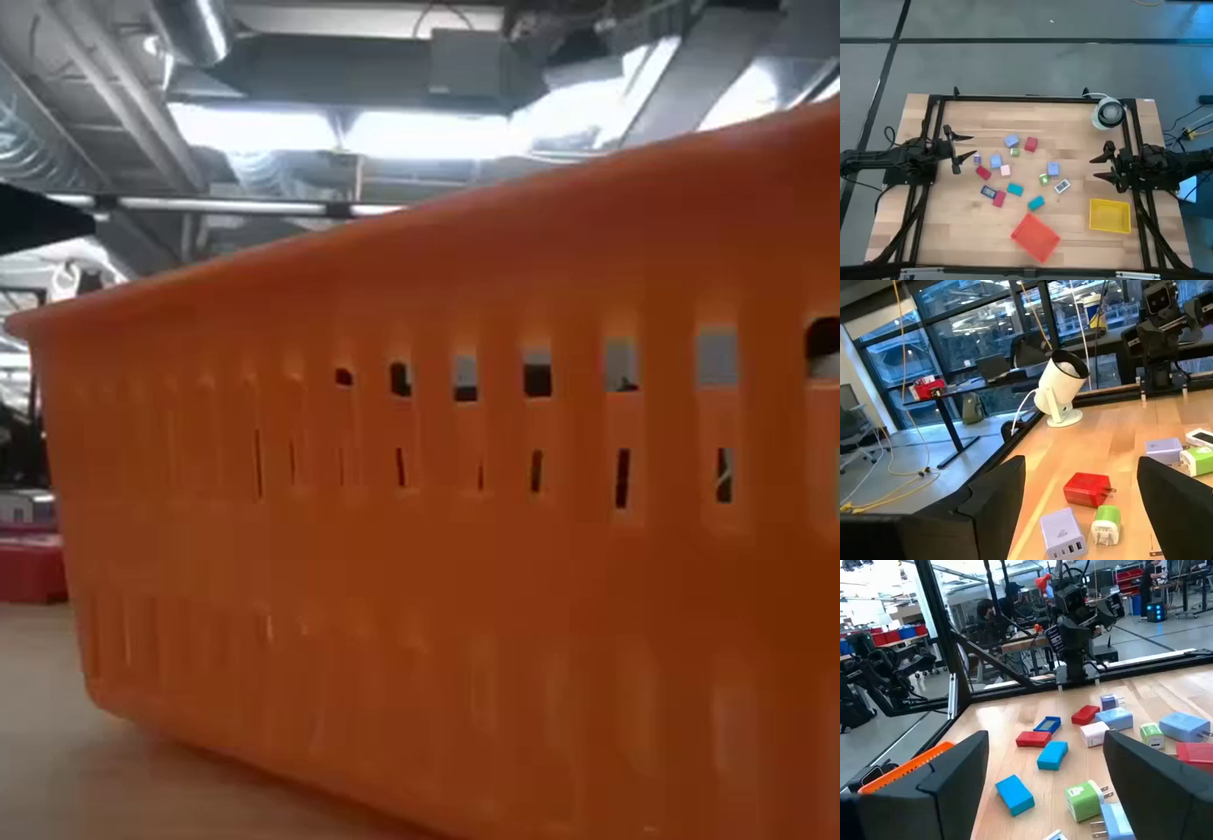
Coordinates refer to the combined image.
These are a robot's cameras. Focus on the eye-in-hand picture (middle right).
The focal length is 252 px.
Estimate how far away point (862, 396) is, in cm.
378.2
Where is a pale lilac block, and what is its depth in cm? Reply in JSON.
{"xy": [1061, 534], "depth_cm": 29.0}
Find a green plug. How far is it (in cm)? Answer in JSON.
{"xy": [1106, 521], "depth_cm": 28.9}
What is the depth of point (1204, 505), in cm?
6.5
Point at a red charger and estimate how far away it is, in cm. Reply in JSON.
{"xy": [1087, 489], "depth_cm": 35.7}
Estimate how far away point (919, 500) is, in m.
2.231
